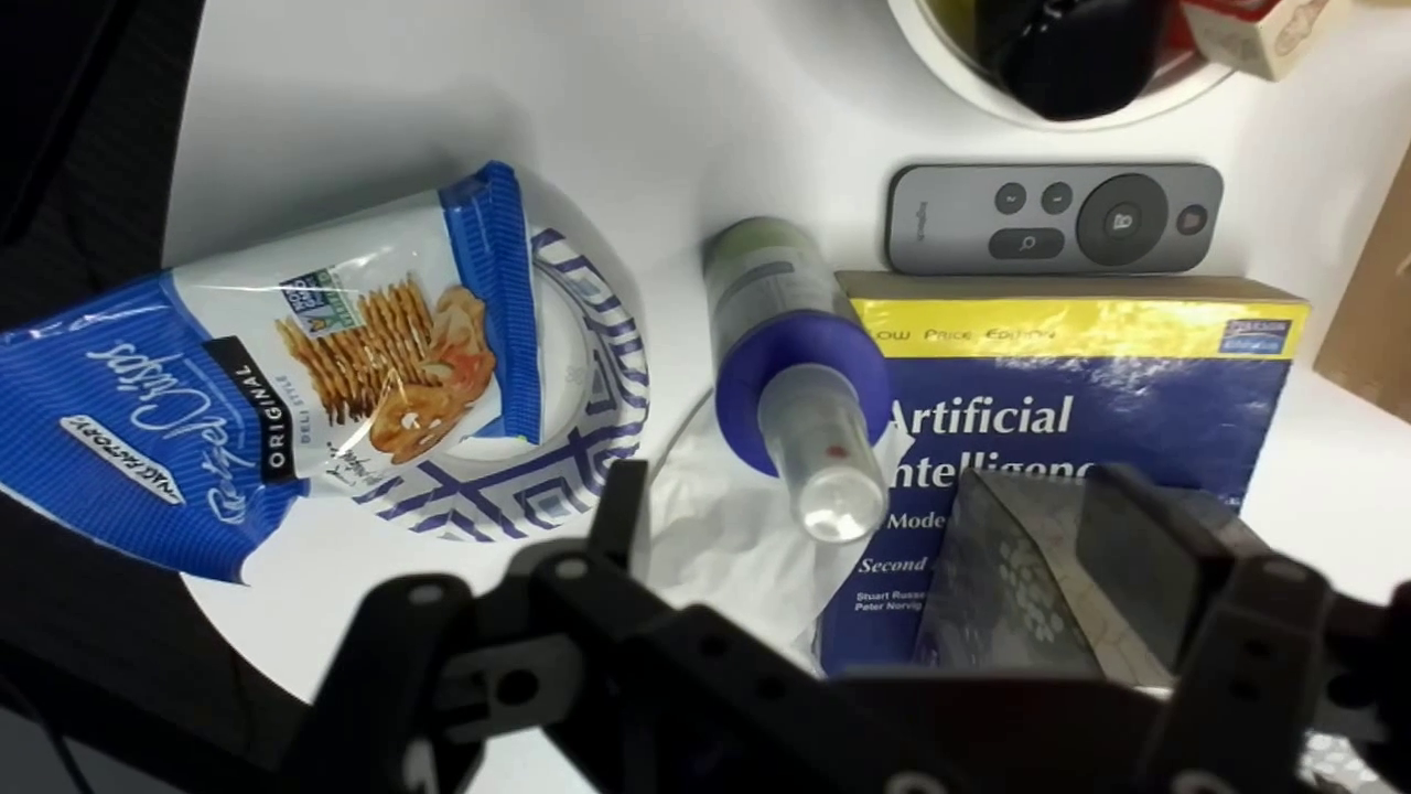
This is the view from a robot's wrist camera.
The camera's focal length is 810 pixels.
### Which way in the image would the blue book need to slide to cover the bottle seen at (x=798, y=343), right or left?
left

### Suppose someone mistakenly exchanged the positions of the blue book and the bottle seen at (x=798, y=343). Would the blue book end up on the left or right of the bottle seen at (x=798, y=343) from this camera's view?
left

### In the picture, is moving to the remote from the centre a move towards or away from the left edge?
away from

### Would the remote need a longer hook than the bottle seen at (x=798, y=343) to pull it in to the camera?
yes

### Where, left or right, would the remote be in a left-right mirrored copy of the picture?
left

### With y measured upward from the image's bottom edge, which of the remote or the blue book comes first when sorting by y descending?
the remote

